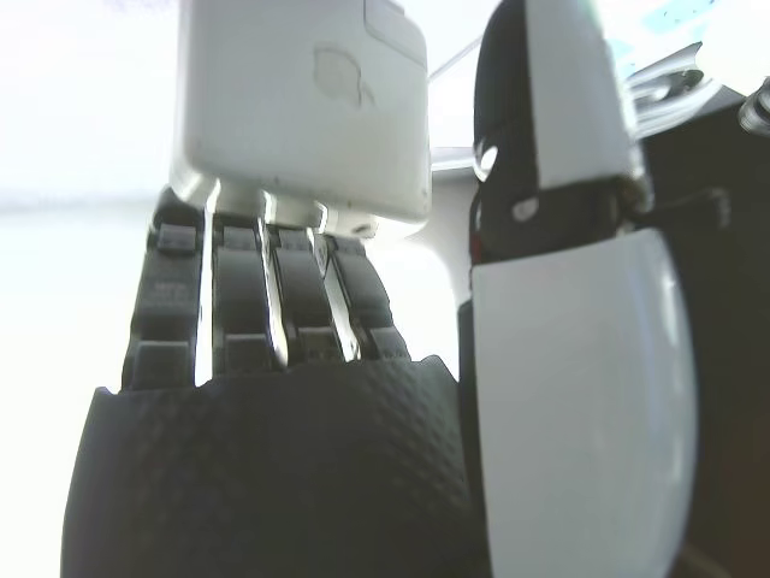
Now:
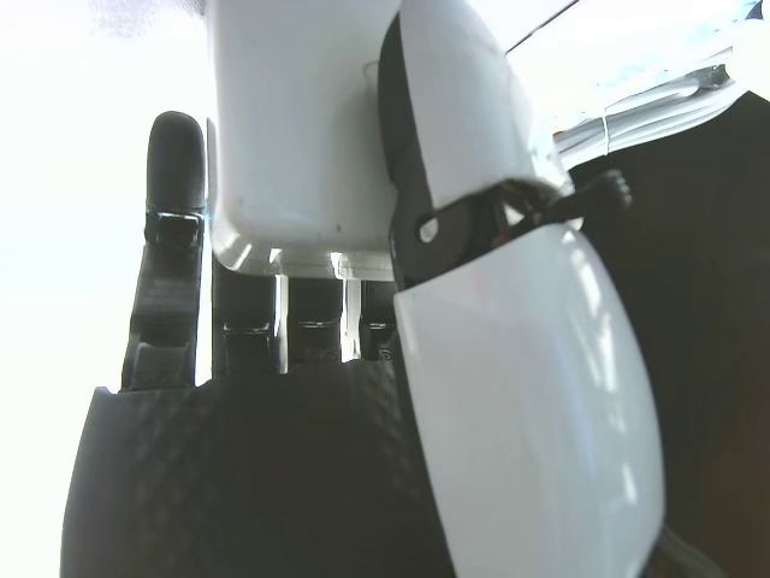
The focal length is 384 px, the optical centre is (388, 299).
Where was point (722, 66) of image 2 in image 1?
[692, 72]
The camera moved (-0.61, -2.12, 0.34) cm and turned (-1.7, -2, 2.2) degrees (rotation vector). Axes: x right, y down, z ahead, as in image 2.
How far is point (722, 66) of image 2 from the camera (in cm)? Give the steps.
In image 1: (692, 72)
Lens distortion: too large to triangulate
Depth by eye ~ 24.7 cm
